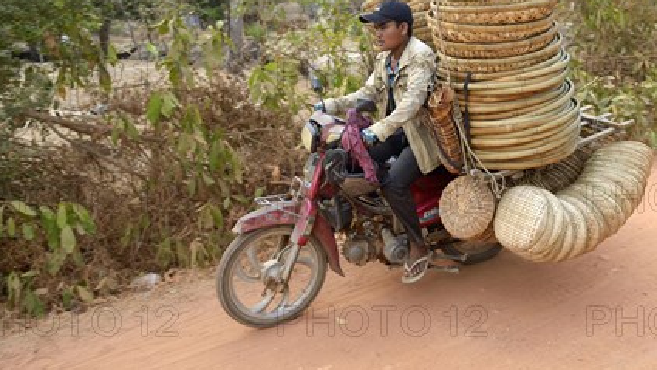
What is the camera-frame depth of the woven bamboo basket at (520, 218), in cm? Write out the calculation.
Edge pixels: (525, 185), (525, 259)
Actual span across the view ≈ 36.3 cm
Span in the image = 259 − 185 = 74 px
Focal length ≈ 680 px
Distance from the camera = focal length × actual span ÷ span in the image = 680 × 36.3 ÷ 74 = 333.6 cm
